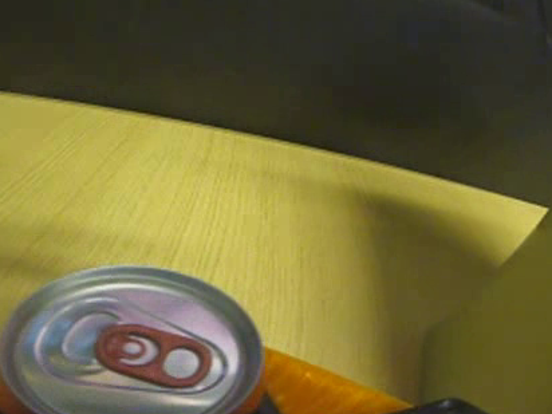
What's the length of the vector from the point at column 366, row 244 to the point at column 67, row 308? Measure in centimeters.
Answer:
Approx. 27.0 centimetres
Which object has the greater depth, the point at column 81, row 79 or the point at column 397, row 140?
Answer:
The point at column 397, row 140
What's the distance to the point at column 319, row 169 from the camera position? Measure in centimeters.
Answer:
Approx. 41.8 centimetres
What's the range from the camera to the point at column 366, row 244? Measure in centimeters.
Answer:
Approx. 33.0 centimetres
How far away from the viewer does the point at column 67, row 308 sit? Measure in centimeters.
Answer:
Approx. 9.4 centimetres
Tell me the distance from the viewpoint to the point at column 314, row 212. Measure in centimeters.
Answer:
Approx. 34.1 centimetres
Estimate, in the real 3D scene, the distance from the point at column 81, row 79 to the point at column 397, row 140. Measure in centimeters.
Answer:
Approx. 35.9 centimetres
